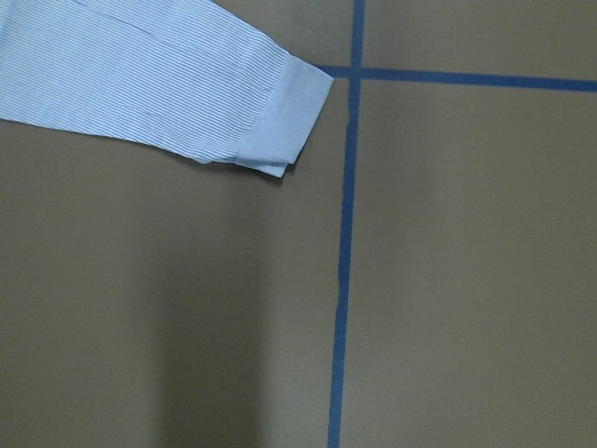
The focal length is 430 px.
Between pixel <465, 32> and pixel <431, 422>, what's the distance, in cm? roughly 33.5 cm
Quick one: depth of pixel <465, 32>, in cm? roughly 37.7 cm
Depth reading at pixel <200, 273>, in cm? roughly 37.0 cm
